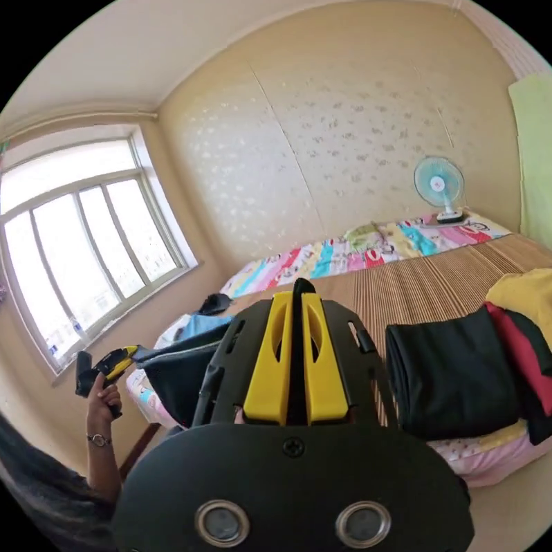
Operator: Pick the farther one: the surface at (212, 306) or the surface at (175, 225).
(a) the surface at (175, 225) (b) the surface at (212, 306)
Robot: a
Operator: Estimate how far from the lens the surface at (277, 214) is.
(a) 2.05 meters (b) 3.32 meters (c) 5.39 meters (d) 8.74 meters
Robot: a
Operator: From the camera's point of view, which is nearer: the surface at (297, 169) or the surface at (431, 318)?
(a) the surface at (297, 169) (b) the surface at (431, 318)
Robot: b
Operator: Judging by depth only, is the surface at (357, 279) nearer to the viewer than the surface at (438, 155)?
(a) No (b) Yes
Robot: b
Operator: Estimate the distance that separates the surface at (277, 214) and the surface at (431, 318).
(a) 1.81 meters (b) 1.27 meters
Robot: a
